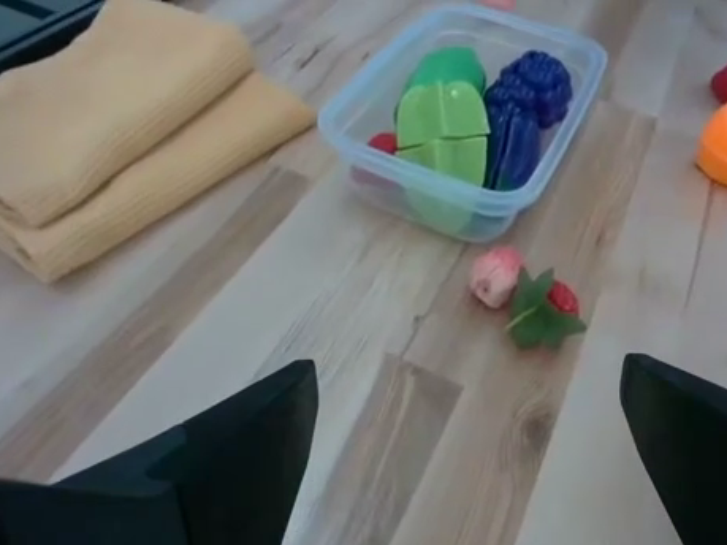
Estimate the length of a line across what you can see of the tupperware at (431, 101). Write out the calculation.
True span ≈ 12.2 cm
Edges: (360, 72), (562, 155)
Apparent span = √((562 - 360)² + (155 - 72)²) = 218 px
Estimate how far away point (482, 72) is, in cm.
33.0
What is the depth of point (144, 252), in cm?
27.0
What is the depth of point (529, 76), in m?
0.313
